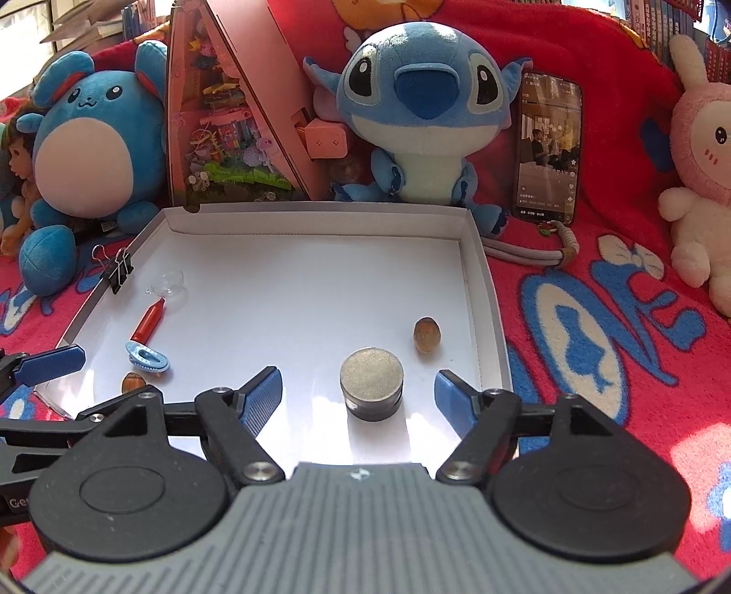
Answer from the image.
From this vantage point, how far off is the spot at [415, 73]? Approx. 20.4 centimeters
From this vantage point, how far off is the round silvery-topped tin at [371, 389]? Approx. 16.5 centimeters
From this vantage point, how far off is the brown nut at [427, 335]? Approx. 20.6 centimeters
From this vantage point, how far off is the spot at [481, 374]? Approx. 19.6 centimeters
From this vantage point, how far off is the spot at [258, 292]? Approx. 25.3 centimeters
